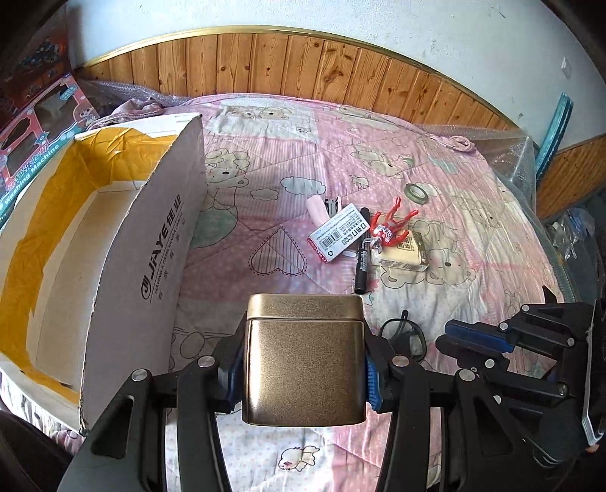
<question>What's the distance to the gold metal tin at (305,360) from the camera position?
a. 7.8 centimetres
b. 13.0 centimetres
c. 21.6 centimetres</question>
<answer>a</answer>
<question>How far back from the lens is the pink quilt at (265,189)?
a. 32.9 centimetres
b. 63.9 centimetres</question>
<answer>a</answer>
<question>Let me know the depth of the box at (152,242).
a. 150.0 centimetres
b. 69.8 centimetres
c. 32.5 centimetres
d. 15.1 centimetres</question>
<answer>d</answer>
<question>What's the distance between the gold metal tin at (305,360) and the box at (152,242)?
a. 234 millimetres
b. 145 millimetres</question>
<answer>b</answer>
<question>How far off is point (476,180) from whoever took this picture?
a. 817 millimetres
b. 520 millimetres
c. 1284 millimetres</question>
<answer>b</answer>
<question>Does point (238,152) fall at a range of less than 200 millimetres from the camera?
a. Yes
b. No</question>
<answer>b</answer>
